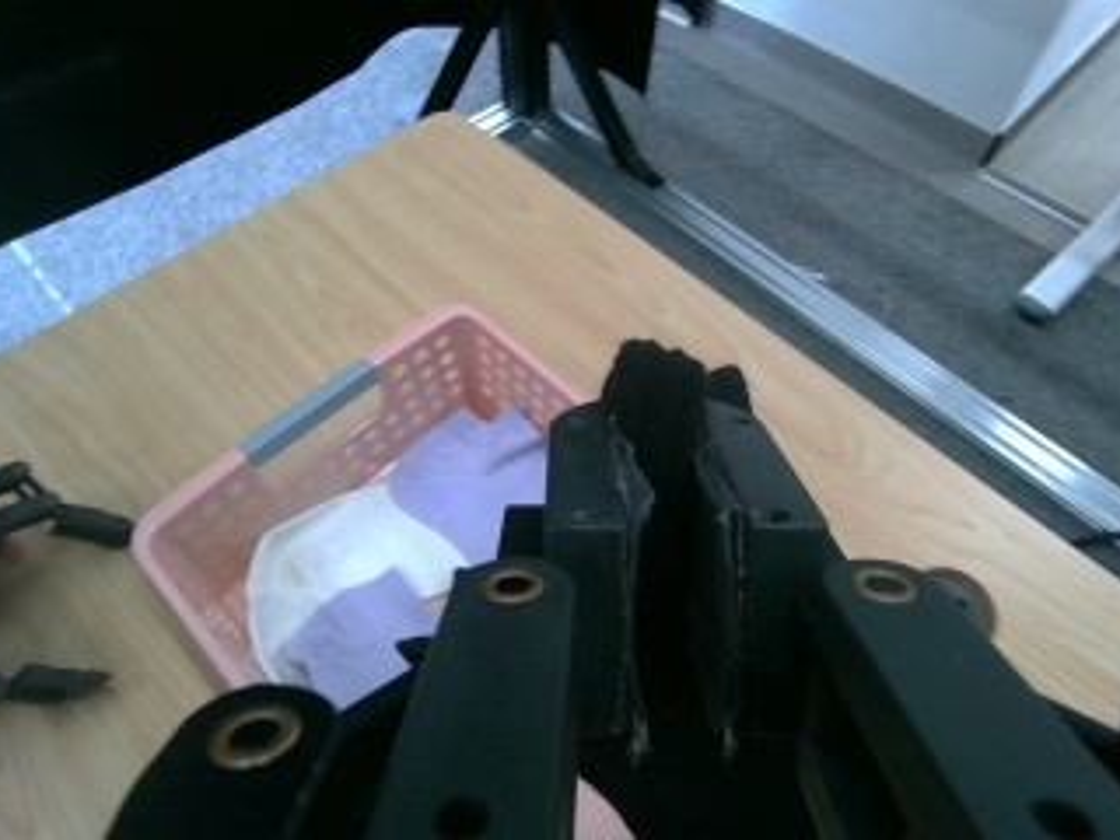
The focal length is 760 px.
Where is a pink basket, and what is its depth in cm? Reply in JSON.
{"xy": [453, 365], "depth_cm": 45.6}
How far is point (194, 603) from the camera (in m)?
0.356
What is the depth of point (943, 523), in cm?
45.2
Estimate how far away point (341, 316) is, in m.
0.531
